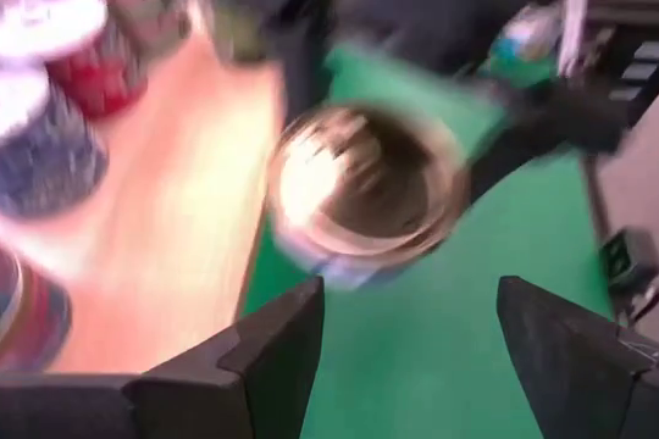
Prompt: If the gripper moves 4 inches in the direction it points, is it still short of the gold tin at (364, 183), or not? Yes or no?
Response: No.

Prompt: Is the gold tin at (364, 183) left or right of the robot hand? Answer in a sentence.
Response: The answer is left.

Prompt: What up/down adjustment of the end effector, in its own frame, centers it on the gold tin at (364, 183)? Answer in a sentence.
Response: Go 0.5 inches up.

